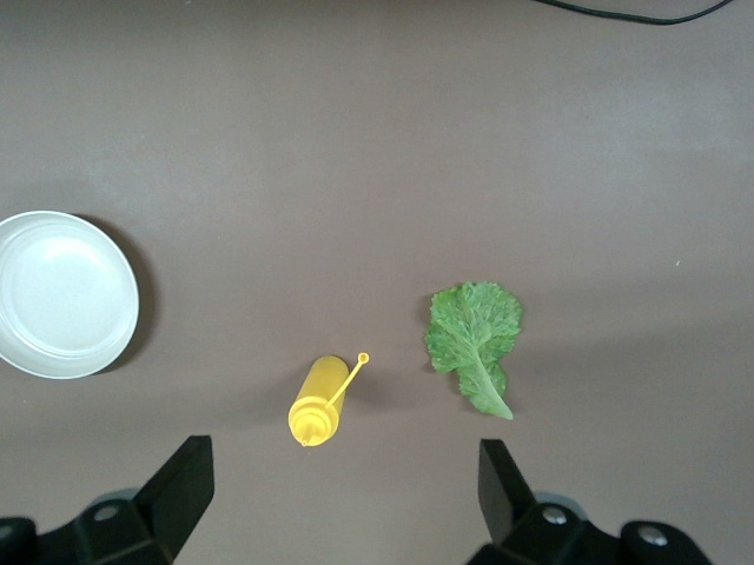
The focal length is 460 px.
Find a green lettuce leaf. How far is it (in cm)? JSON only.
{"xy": [473, 330], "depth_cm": 53.9}
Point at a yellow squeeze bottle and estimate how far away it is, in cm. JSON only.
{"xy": [315, 411], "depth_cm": 41.8}
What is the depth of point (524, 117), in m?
0.522
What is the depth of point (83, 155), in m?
0.527
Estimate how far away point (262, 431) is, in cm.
57.6
